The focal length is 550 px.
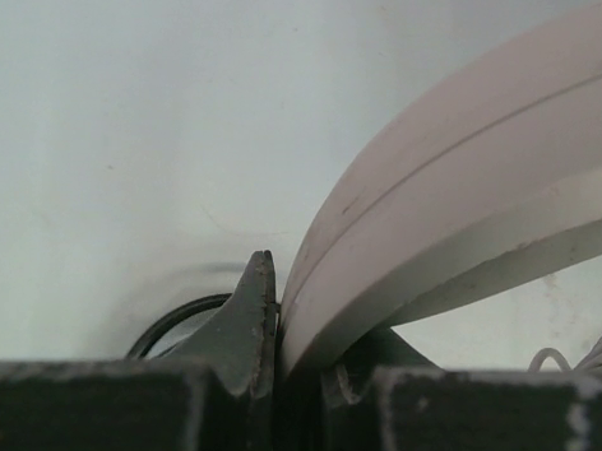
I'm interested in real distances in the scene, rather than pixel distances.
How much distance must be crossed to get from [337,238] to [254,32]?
422 millimetres

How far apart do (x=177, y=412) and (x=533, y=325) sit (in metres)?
0.405

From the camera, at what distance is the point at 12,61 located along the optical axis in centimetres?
51.5

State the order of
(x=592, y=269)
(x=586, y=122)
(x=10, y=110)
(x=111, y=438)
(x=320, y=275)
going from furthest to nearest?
(x=10, y=110) > (x=592, y=269) > (x=320, y=275) > (x=586, y=122) > (x=111, y=438)

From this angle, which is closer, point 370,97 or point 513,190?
point 513,190

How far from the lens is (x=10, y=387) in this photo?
34 millimetres

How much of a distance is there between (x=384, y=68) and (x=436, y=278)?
400mm

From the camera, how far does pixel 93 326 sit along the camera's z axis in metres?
0.463

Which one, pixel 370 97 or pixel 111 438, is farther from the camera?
pixel 370 97

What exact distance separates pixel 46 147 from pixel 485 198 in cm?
50.2

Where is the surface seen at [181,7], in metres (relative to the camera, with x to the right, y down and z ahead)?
(-0.108, -0.198, 0.488)

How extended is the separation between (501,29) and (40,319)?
17.84 inches

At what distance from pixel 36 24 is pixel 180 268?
0.920 feet

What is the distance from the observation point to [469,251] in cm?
6.8

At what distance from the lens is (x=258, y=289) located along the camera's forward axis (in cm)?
11.5

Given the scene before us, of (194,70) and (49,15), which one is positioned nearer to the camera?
(194,70)

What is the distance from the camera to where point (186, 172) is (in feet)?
1.526

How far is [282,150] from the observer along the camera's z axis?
451 millimetres

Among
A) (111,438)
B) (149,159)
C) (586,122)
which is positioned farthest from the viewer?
(149,159)

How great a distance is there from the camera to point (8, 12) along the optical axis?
52.4 centimetres

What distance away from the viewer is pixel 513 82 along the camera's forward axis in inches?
2.93

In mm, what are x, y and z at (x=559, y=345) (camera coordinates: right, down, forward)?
(185, 86, 392)

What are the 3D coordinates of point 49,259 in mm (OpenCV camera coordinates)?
(-218, 29, 479)
